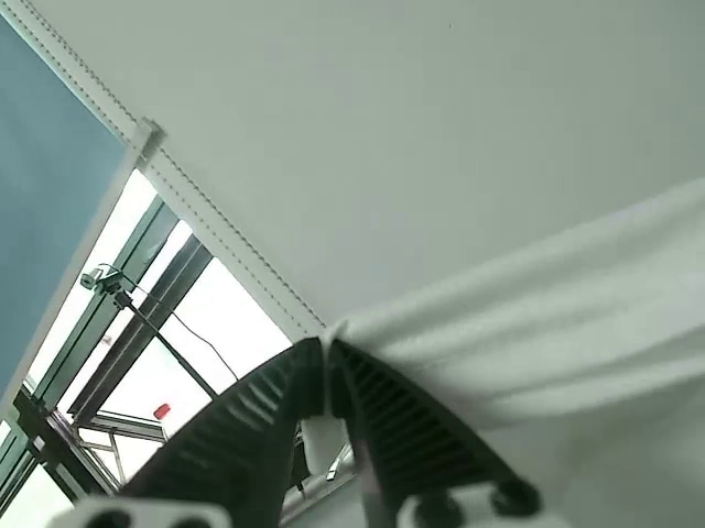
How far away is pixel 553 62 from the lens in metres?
0.474

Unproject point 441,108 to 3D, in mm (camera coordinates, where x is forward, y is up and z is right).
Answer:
(500, 158, 91)

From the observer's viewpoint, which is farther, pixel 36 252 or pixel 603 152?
pixel 36 252

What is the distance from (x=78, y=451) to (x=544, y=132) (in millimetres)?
1142

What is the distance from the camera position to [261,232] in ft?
1.804

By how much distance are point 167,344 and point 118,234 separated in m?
0.253

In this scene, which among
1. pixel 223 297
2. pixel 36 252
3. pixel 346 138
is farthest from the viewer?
pixel 223 297

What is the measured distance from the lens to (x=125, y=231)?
98.9 centimetres

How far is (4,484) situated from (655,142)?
144.4 centimetres

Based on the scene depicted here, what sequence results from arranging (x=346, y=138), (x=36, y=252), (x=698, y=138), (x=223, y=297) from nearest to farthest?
(x=698, y=138) → (x=346, y=138) → (x=36, y=252) → (x=223, y=297)

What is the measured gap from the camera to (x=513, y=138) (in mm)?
478

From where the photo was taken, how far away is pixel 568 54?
0.471 m

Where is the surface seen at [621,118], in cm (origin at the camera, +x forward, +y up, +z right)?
(45.3, 13.4, 24.6)

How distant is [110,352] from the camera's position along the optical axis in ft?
3.616

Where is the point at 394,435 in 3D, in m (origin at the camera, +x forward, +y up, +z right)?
(0.095, -0.032, 0.008)

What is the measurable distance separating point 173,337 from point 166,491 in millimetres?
1074

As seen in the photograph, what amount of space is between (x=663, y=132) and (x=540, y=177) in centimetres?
10.9

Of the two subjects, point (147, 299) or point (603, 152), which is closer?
point (603, 152)

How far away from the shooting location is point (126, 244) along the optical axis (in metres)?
0.999

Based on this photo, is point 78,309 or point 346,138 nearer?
point 346,138

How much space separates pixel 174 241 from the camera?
101.6 cm

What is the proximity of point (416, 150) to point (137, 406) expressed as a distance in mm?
957

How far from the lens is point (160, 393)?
1.122 metres
